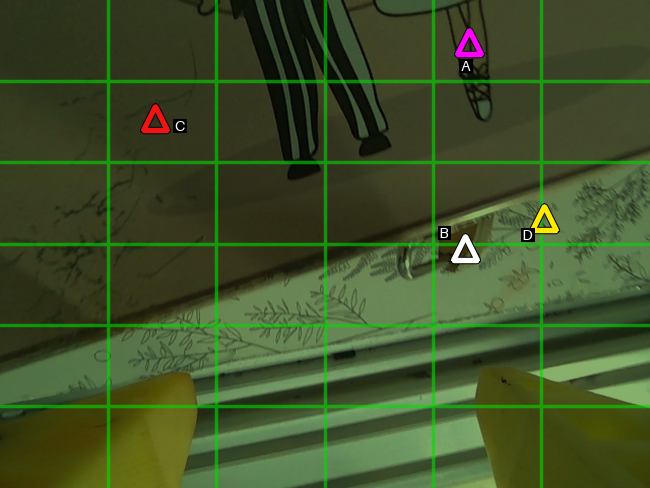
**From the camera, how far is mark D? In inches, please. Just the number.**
7.0

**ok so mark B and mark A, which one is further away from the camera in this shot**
mark B

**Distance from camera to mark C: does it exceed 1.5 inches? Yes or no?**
yes

